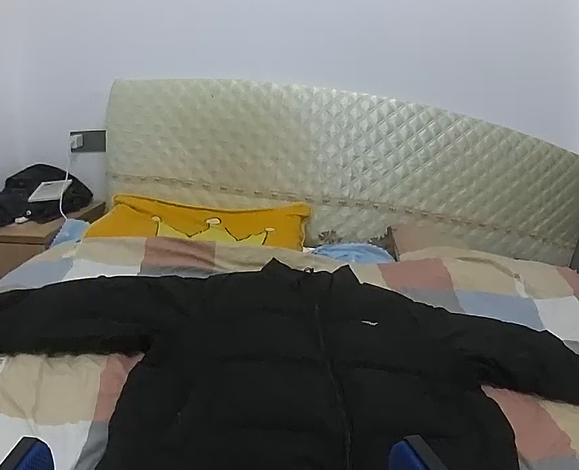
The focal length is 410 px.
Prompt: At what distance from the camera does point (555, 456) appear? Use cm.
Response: Looks like 49.6 centimeters.

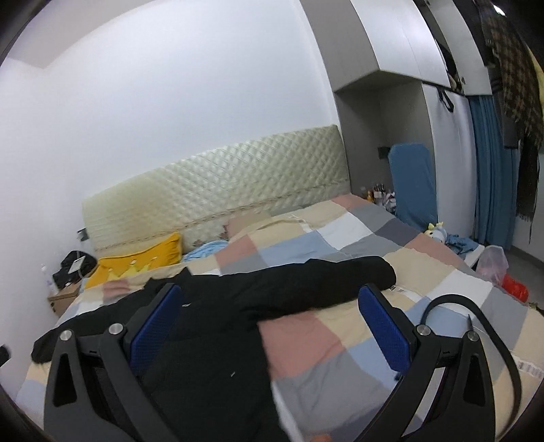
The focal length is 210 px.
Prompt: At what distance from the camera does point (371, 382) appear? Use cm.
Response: Looks like 27.6 centimeters.

